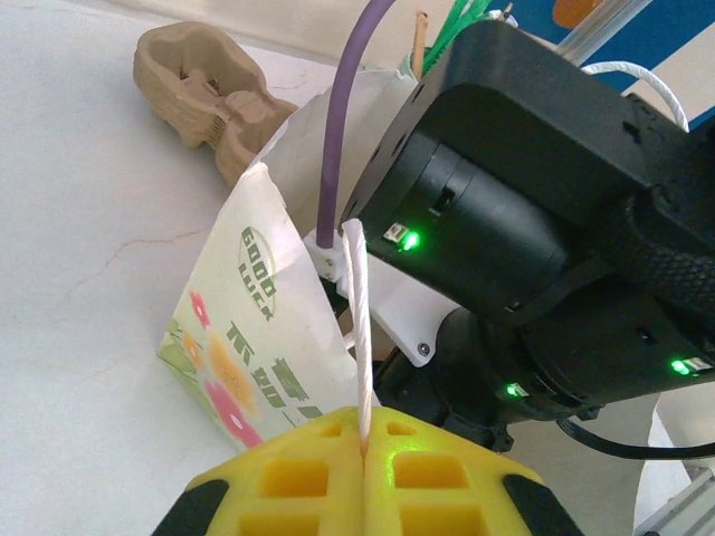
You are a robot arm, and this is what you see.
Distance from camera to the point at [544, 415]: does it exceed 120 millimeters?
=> Yes
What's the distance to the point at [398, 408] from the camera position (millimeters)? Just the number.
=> 184
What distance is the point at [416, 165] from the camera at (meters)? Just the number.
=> 0.104
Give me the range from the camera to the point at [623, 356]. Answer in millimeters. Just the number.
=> 127
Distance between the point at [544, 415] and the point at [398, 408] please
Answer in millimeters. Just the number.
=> 57
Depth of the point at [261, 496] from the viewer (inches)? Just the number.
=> 2.4
